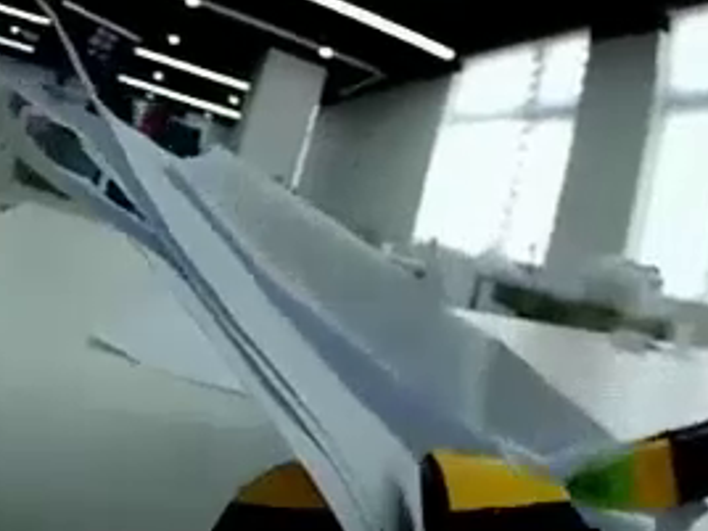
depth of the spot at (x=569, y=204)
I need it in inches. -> 133.5 in.
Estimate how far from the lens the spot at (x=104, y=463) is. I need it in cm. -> 20.6 cm.
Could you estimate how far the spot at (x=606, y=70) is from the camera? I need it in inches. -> 128.4 in.
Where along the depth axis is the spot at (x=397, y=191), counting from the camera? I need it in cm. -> 546.9 cm.
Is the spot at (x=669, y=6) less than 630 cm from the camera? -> Yes.
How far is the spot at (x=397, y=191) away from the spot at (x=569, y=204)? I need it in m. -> 2.316 m.
